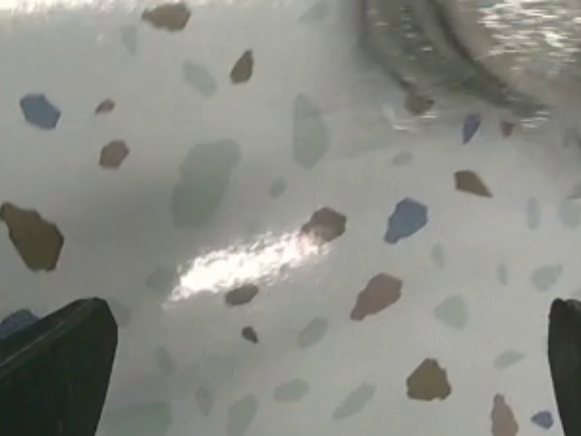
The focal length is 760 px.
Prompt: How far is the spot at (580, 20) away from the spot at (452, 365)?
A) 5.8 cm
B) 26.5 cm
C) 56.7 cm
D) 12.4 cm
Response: D)

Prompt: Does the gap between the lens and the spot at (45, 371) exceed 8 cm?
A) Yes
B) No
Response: A)

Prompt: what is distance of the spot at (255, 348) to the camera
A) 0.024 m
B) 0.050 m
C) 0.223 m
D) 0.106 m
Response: C)

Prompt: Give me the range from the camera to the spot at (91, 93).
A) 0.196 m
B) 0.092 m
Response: A)

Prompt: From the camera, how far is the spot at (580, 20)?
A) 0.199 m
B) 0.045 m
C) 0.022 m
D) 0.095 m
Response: A)

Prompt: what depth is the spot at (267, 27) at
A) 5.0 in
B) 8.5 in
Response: B)

